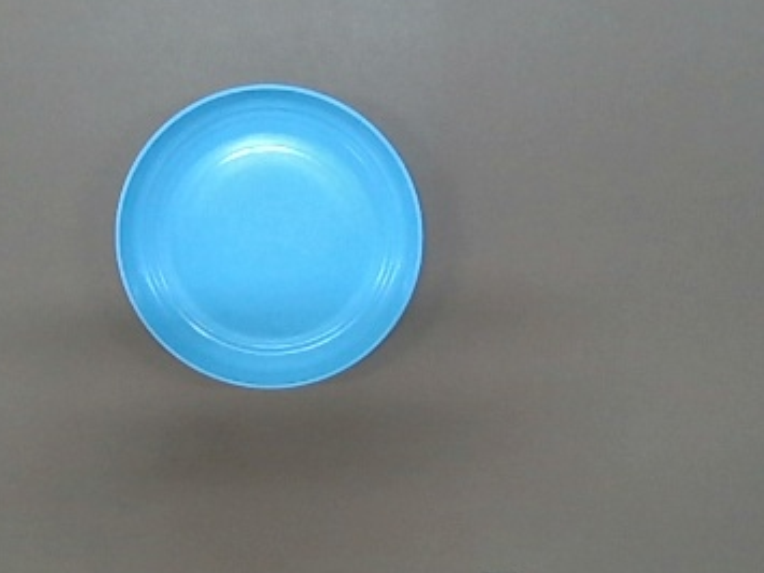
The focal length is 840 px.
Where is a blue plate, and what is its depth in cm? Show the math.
Location: (267, 214)
Edge pixels: (117, 235), (420, 235)
Apparent span = 420 − 117 = 303 px
Actual span ≈ 19.5 cm
Depth = focal length × actual span ÷ apparent span = 840 × 19.5 ÷ 303 = 54.1 cm
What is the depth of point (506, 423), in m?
0.584
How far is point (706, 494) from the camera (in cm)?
59.3
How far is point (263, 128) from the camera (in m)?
0.539
